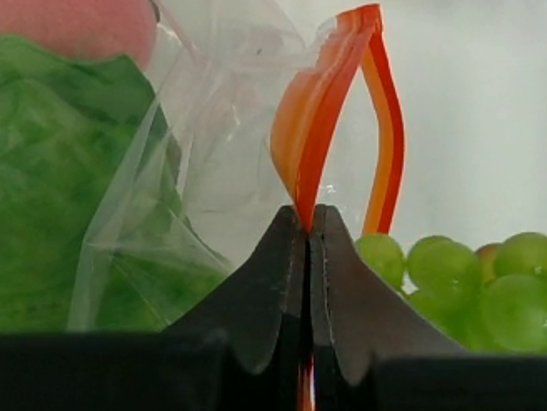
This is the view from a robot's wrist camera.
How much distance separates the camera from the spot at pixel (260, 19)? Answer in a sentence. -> The distance between the lens and the spot at pixel (260, 19) is 30.0 cm.
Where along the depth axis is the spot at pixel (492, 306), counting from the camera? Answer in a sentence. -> Along the camera's viewing axis, the spot at pixel (492, 306) is 16.0 cm out.
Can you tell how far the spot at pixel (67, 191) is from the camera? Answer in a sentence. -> From the lens, the spot at pixel (67, 191) is about 19.5 cm away.
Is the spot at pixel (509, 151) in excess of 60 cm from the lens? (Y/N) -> N
